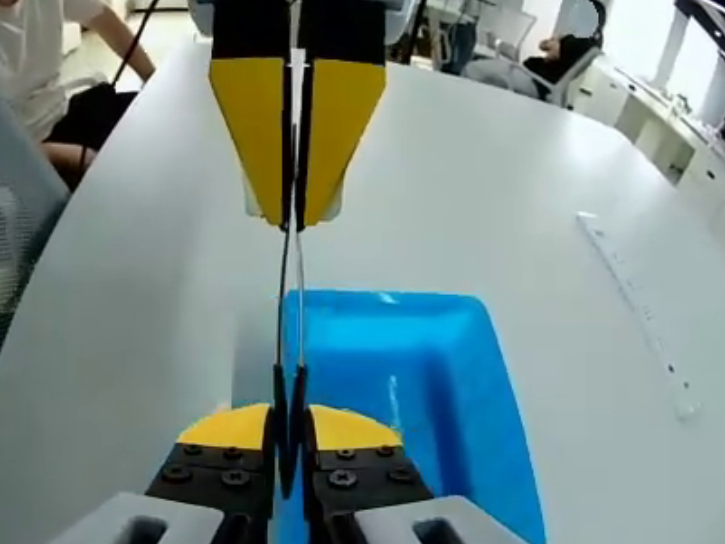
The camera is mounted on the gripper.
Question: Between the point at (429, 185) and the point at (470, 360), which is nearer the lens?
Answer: point at (470, 360)

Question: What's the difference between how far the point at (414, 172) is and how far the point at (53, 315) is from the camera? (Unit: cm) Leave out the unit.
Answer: 22.1

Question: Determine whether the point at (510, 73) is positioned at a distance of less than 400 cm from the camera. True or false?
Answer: True

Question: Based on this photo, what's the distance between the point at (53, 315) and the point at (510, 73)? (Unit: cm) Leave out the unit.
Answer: 243.3

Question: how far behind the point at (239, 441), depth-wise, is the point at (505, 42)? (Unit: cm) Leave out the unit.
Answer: 273.9

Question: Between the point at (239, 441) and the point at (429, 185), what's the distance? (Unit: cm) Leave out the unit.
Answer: 36.1

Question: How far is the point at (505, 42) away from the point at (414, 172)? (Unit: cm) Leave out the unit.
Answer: 332.2

